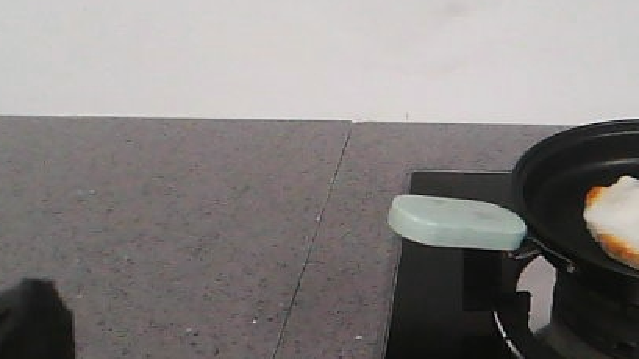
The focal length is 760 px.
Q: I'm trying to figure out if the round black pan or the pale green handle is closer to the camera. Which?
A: The pale green handle
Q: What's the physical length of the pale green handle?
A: 6.2 cm
